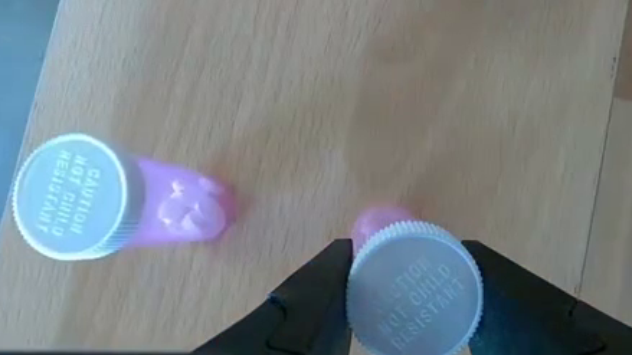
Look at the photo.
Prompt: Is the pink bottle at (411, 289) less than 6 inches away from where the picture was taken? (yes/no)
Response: yes

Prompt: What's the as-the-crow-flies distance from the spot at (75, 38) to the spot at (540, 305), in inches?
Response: Just about 7.0 inches.

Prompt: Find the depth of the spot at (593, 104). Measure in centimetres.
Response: Roughly 13.7 centimetres.

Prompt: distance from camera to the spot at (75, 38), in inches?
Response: Approximately 7.0 inches.

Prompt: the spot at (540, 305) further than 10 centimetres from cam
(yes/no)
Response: no

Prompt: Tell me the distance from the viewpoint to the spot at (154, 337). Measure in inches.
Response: Its depth is about 6.3 inches.

